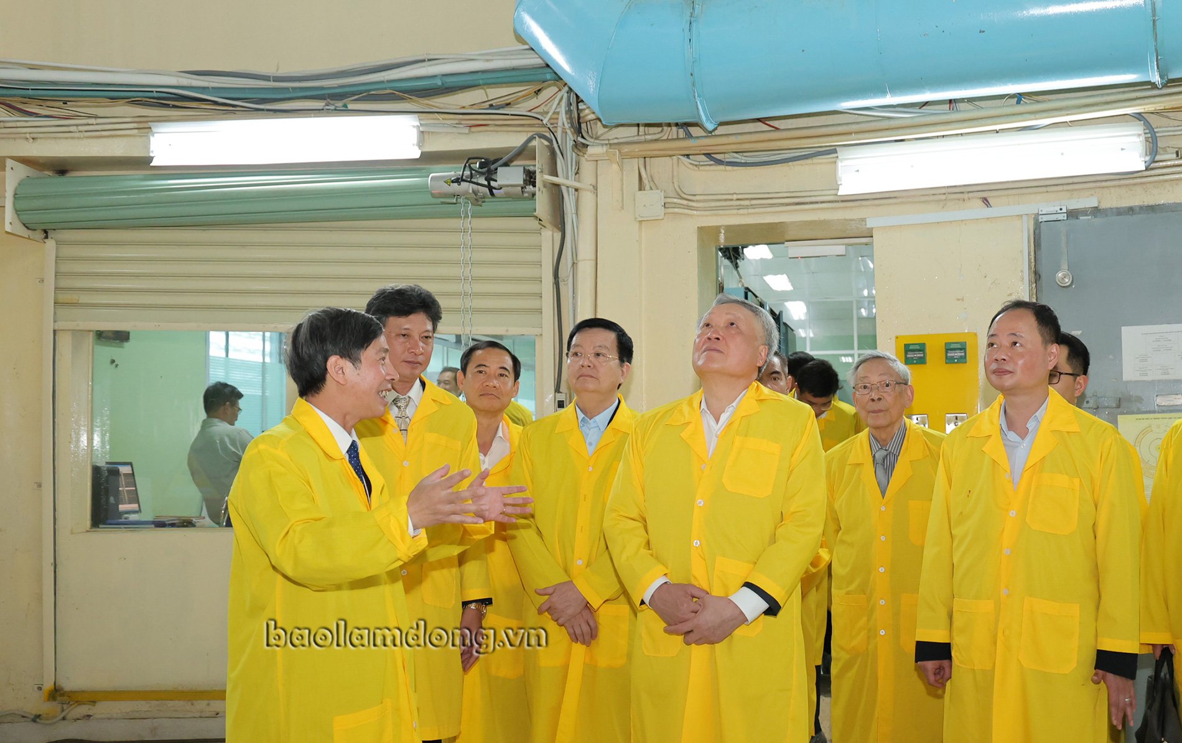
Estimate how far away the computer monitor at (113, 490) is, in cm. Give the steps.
Endpoints: (107, 462), (107, 524)
True span ≈ 36.4 cm
Apparent span = 524 − 462 = 62 px
Focal length ≈ 890 px
Distance from the camera = focal length × true span / apparent span = 890 × 36.4 / 62 = 522.5 cm
